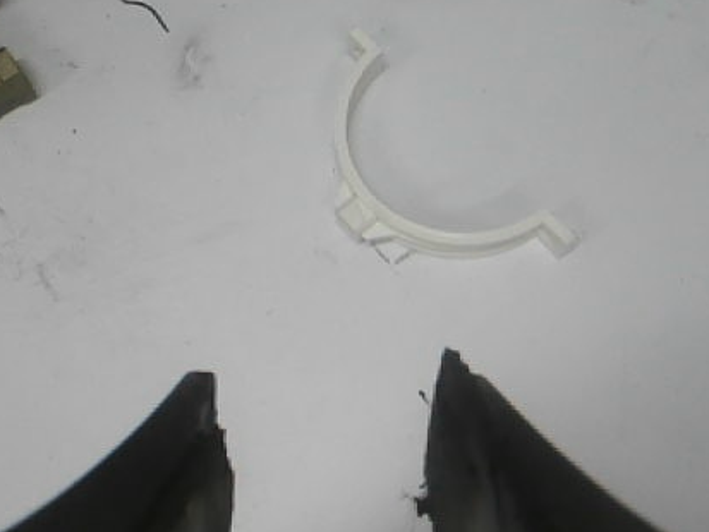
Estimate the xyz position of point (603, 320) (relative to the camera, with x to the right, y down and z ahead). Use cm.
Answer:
(11.2, 2.4, 38.3)

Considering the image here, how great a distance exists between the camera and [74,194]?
1.343 ft

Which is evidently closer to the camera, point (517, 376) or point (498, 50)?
point (517, 376)

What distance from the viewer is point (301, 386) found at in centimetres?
37.8

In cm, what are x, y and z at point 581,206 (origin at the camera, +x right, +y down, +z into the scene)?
(10.7, -2.8, 40.0)

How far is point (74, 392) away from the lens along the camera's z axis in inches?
14.96

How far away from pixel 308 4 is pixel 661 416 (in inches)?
10.41

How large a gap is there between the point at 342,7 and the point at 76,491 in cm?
38.6

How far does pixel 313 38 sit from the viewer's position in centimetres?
43.2

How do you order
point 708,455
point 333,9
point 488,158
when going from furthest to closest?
1. point 333,9
2. point 488,158
3. point 708,455

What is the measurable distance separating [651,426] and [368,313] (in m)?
0.131

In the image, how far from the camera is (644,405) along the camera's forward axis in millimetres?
372

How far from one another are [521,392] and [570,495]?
0.294 m

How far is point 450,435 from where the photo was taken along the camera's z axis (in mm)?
116

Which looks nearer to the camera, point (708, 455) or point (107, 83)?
point (708, 455)

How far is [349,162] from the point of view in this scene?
0.389 meters

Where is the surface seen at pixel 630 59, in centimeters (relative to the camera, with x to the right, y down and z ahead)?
(13.8, -10.4, 42.3)

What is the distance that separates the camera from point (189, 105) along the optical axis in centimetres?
42.2

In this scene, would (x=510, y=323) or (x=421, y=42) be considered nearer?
(x=510, y=323)

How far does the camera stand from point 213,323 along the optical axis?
388mm

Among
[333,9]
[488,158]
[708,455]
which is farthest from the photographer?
[333,9]

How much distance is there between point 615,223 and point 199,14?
0.773 ft

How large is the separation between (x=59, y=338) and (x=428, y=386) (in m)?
0.170
